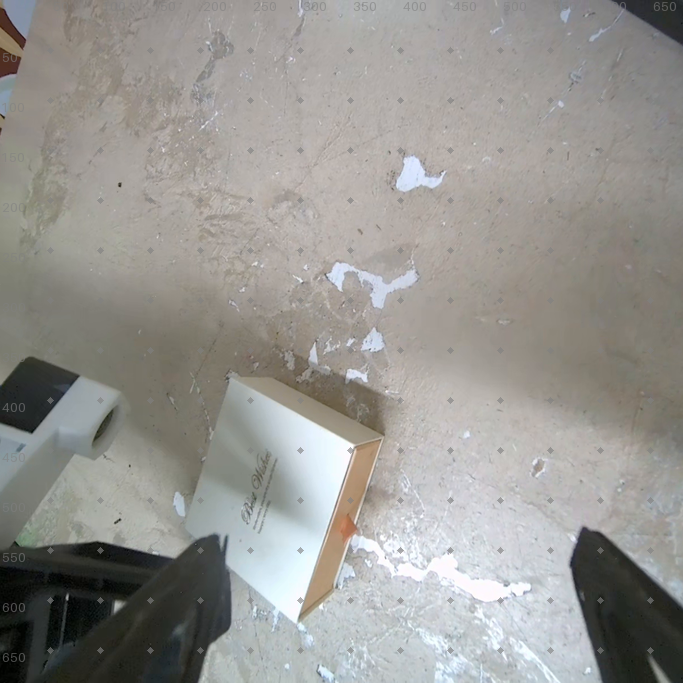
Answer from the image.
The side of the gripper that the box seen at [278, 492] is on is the left.
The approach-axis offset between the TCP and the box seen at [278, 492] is 9 centimetres.
